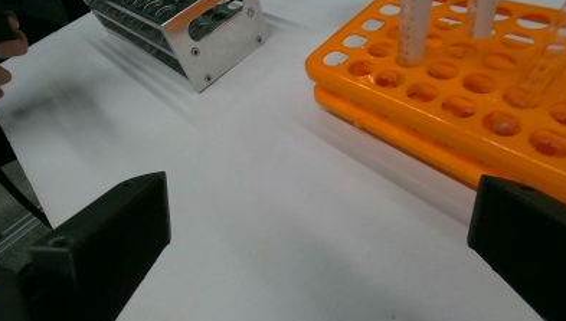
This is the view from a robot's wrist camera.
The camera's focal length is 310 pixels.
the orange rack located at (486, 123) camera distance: 16.4 centimeters
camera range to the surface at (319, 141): 24.2 centimeters
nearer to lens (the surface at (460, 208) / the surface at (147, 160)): The surface at (460, 208)
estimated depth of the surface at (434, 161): 19.1 centimeters
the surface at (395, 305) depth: 16.6 centimeters
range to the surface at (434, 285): 16.7 centimeters
